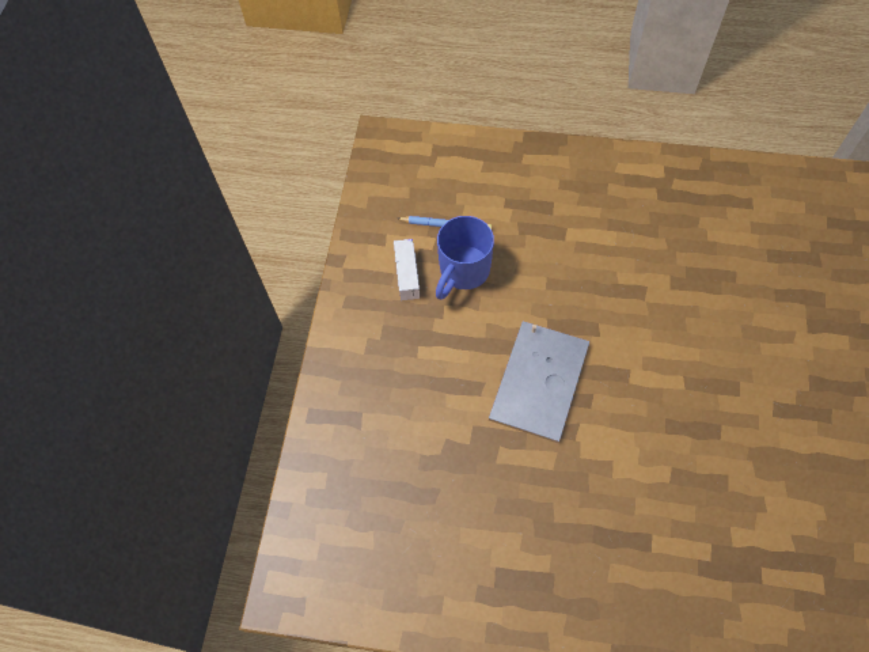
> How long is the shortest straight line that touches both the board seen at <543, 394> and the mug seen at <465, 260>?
8.4 centimeters
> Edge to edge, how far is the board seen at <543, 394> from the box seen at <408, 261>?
14.9 centimeters
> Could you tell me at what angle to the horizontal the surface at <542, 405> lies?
0°
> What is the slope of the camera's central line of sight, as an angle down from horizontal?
64°
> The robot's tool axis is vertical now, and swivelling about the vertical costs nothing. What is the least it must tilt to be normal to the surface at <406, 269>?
0°
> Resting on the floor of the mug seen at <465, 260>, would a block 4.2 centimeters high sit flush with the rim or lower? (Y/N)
Y
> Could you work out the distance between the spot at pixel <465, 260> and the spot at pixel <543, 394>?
23.6 centimeters
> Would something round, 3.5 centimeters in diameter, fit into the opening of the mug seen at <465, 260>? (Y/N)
Y
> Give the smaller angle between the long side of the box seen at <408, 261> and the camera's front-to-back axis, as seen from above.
3°
